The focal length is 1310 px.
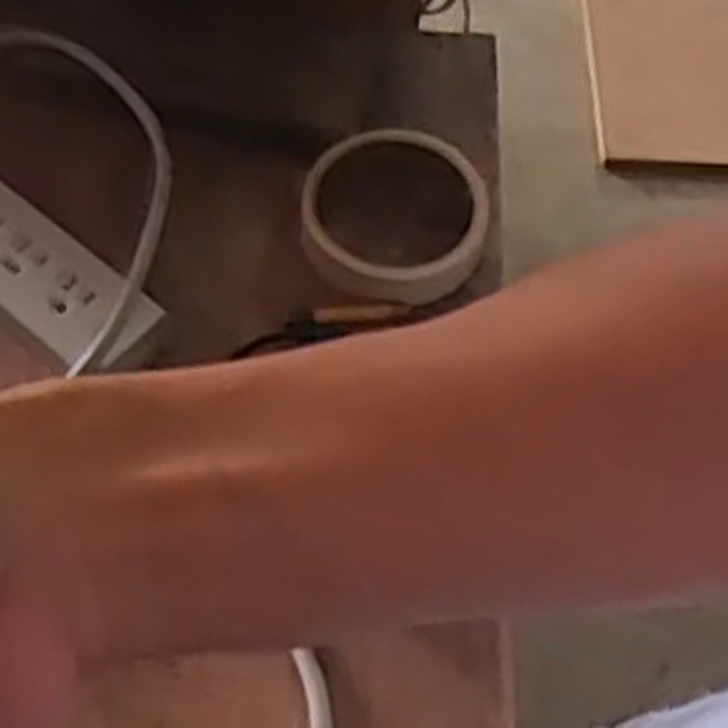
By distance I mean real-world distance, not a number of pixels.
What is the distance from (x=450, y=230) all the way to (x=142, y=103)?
0.17 meters

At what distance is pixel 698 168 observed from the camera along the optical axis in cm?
175.1

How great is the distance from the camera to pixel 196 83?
65.2 centimetres

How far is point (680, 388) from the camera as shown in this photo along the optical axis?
1.028 ft

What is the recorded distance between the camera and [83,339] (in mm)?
588

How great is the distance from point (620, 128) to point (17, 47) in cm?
130.5

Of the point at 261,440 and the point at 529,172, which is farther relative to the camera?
the point at 529,172

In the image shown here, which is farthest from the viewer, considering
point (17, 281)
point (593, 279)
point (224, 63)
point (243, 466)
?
point (224, 63)

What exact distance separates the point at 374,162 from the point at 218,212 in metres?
0.10

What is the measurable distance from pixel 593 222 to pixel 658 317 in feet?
4.84

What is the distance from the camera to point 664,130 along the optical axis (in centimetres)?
185.1

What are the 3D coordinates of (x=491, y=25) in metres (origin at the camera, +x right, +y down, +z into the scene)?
(0.187, -0.496, 1.910)

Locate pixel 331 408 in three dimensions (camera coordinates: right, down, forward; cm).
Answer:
(-0.7, 0.9, 28.4)

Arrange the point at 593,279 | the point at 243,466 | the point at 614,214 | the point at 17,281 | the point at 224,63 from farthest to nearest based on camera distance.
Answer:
the point at 614,214 > the point at 224,63 > the point at 17,281 > the point at 593,279 > the point at 243,466

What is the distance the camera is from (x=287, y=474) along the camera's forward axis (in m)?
0.28

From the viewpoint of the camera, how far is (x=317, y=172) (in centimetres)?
64.3

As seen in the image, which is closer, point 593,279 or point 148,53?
point 593,279

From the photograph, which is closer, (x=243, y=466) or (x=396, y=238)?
(x=243, y=466)

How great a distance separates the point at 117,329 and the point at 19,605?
34.6cm

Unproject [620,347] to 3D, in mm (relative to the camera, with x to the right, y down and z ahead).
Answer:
(57, -4, 306)

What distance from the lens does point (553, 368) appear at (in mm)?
301

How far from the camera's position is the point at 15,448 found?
25.0 cm

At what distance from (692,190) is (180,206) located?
116.7 centimetres
